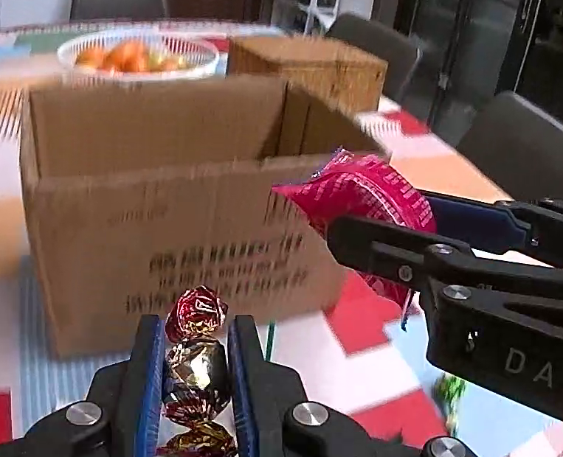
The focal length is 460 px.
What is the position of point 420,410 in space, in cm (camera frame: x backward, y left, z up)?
(-32.0, -11.2, -13.9)

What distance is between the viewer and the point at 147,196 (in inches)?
9.10

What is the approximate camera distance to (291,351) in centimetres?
34.6

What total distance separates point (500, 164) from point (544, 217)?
2.241 ft

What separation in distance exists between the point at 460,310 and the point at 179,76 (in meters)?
0.560

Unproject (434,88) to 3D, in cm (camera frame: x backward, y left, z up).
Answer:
(-191.0, -71.2, 61.8)

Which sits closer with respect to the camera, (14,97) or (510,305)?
(510,305)

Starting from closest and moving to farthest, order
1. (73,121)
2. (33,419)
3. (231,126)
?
1. (33,419)
2. (73,121)
3. (231,126)

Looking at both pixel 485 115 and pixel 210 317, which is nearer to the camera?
pixel 210 317

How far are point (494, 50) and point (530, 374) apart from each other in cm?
180.9

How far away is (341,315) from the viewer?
0.388 meters

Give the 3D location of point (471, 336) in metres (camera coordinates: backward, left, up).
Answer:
(-0.099, -0.046, -0.025)

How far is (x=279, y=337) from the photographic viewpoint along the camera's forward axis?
1.163 feet

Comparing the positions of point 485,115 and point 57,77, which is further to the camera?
point 485,115

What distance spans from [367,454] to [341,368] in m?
0.285

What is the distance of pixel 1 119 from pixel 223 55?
51.4 centimetres

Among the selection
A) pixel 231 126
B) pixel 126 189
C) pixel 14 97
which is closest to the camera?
pixel 126 189

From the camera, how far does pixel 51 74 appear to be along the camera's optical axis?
72.7cm

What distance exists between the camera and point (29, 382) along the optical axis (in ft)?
0.881

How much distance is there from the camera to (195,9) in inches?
94.11

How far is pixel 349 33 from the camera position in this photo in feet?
3.505

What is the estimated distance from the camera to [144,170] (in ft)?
1.253

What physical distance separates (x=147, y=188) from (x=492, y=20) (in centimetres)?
175.9
